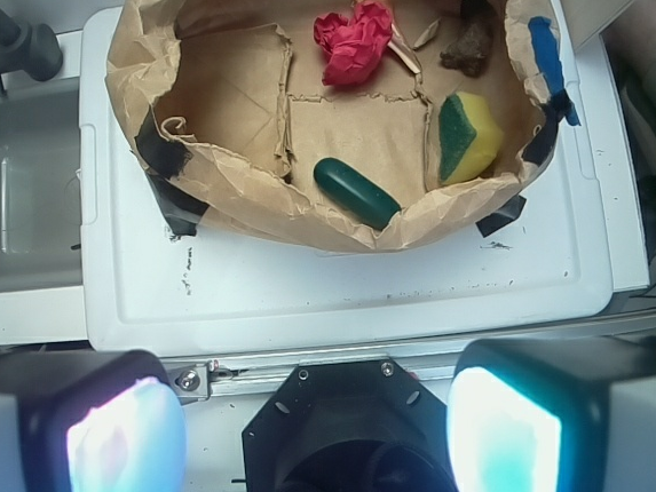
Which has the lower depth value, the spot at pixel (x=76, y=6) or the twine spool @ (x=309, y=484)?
I don't see any twine spool in this image.

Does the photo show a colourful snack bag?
No

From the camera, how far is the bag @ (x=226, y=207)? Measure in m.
0.18 m

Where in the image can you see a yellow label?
I can't spot any yellow label.

